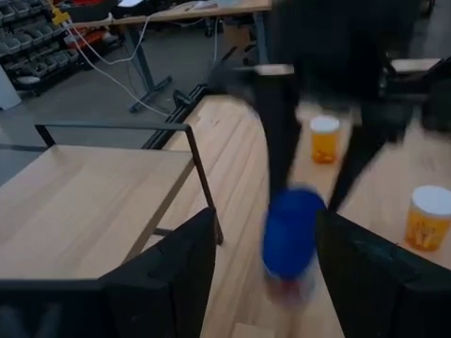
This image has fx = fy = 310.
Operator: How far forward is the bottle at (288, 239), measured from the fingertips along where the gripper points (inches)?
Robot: 2.8in from the fingertips.
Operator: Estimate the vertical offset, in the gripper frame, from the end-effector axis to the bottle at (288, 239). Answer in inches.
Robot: It's 2.1in down.
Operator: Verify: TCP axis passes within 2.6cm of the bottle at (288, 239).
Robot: No.
